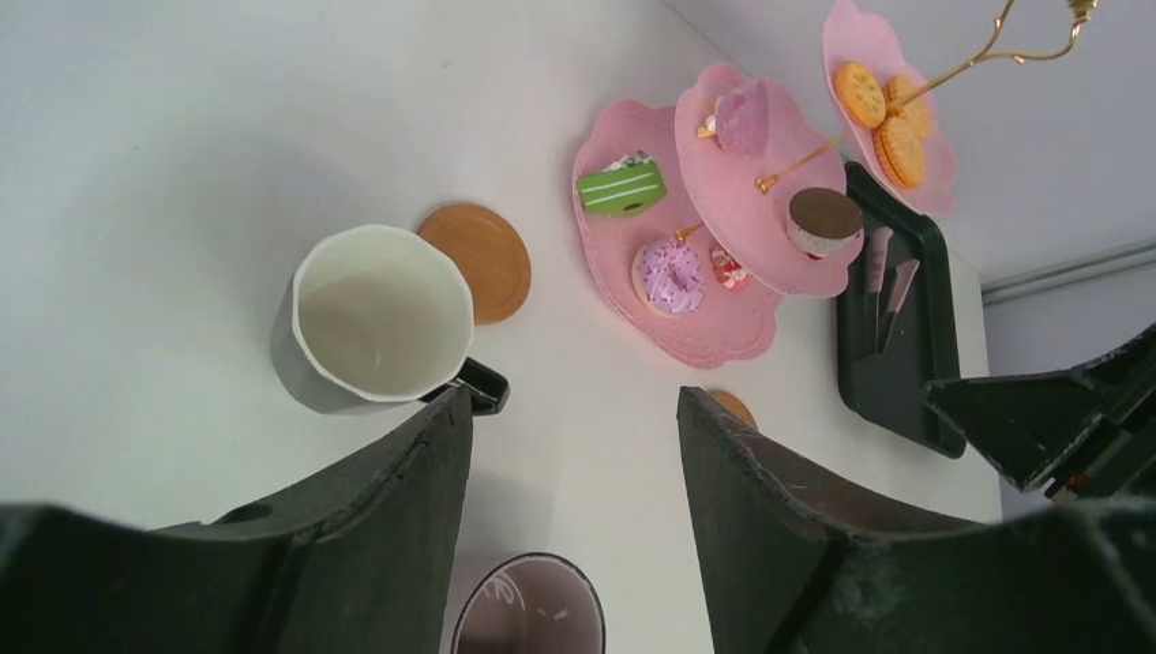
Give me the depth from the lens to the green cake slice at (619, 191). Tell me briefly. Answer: It's about 47.3 cm away.
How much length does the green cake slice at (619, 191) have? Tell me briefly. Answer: I'd put the green cake slice at (619, 191) at 7.1 cm.
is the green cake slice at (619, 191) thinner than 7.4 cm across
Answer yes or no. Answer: Yes
